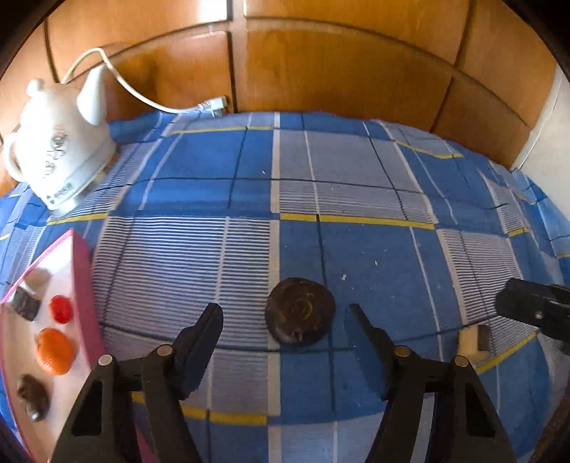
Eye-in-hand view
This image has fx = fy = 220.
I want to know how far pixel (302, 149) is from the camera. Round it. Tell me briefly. The camera depth at pixel (302, 149) is 0.24 metres.
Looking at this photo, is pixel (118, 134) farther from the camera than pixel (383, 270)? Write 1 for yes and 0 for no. 1
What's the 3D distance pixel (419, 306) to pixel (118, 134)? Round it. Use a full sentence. Pixel (118, 134) lies at a distance from pixel (419, 306) of about 0.50 metres.
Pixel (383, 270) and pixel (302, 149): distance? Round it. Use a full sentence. A straight line from pixel (383, 270) to pixel (302, 149) would be 0.17 metres long.
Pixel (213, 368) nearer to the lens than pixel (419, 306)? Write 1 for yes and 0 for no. 1
